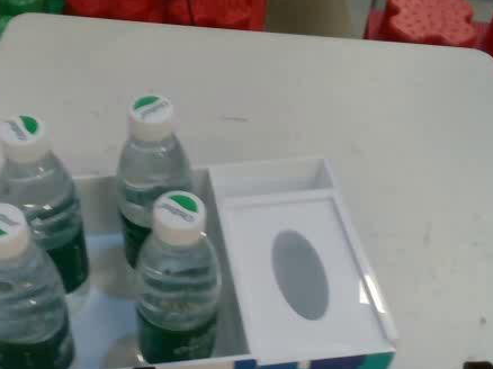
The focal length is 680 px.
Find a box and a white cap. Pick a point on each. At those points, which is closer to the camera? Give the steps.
Box: pixel (278, 357), depth ≈ 48.2 cm
White cap: pixel (178, 210), depth ≈ 41.2 cm
Compare the depths: 41.2 < 48.2
Closer to the camera: white cap
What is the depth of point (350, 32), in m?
1.701
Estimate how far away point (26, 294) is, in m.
0.435
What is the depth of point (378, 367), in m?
0.505
